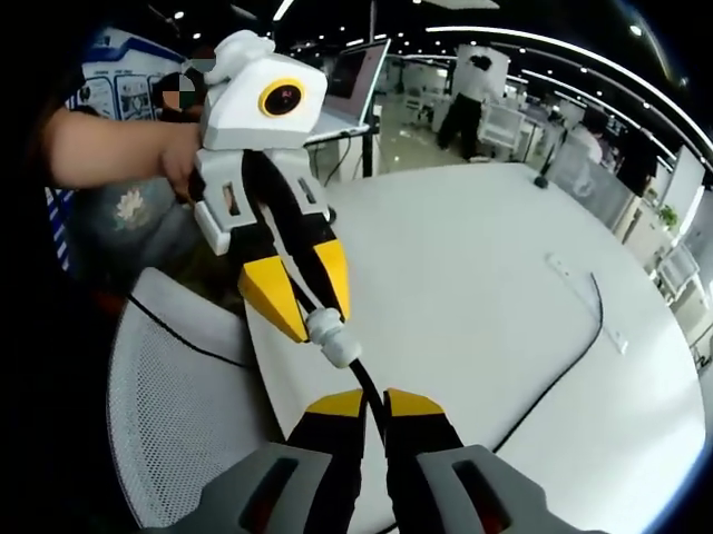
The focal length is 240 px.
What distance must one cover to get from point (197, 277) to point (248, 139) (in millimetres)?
683

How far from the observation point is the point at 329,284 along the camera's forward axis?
134 millimetres

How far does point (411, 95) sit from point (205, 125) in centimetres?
501.3

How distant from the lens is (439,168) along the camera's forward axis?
68.1 centimetres

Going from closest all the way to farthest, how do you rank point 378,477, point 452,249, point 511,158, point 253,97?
point 253,97 < point 378,477 < point 452,249 < point 511,158

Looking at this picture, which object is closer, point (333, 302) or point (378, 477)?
point (333, 302)

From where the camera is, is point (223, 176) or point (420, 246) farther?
point (420, 246)

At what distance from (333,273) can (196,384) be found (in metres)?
0.212

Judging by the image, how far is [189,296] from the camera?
24.3cm

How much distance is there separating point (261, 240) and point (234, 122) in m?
0.072

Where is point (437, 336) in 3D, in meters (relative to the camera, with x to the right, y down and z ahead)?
(0.097, 0.083, 0.310)

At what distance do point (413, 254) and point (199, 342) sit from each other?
36.1 cm

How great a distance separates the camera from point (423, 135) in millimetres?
3506

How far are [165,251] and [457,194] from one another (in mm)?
845

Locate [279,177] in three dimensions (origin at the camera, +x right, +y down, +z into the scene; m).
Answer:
(-0.058, -0.066, 0.140)

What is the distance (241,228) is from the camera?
0.107 meters

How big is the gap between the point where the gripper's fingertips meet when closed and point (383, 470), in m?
0.166

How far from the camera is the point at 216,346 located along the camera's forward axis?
0.819ft

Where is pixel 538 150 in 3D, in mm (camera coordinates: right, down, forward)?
(3320, -2443, 3176)

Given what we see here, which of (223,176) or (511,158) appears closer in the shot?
(223,176)

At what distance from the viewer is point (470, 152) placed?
2.868 metres

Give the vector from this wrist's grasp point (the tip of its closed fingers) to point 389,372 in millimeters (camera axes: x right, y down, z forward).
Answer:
(24, 57, 151)

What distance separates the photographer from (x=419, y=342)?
0.304 m

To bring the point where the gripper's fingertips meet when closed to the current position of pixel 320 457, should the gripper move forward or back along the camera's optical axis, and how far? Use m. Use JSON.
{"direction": "back", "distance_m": 0.075}

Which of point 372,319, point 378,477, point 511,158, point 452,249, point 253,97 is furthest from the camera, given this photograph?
point 511,158

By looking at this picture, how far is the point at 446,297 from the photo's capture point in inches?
13.90

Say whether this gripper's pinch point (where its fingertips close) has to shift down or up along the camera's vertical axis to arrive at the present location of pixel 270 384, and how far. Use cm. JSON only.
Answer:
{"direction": "down", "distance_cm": 7.2}
